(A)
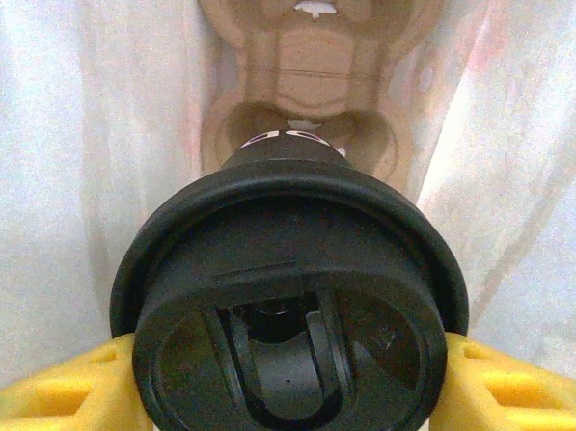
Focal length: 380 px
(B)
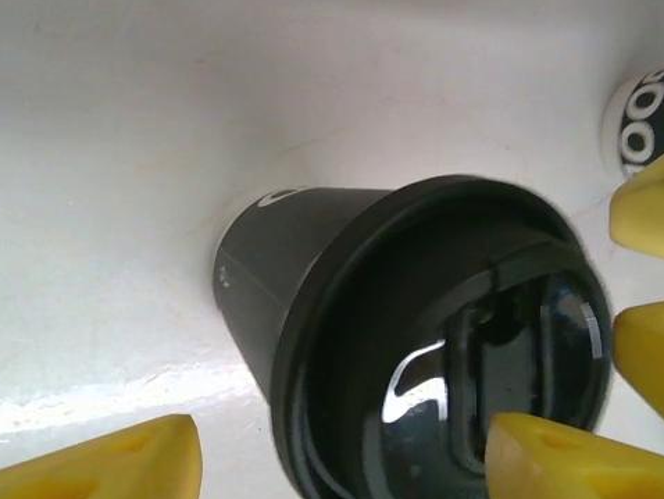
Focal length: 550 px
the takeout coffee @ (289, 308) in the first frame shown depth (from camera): 7.9 cm.
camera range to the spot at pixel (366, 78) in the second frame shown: 21.9 cm.
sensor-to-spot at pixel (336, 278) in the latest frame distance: 10.3 cm.
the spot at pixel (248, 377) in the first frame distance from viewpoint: 8.0 cm.
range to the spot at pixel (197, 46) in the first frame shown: 21.0 cm.
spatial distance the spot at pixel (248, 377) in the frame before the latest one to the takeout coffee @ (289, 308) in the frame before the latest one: 1.7 cm.
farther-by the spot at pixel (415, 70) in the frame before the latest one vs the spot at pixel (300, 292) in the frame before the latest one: 14.8 cm.
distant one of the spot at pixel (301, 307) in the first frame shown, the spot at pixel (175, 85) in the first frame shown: The spot at pixel (175, 85) in the first frame shown.
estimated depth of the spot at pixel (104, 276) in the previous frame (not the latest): 27.1 cm.
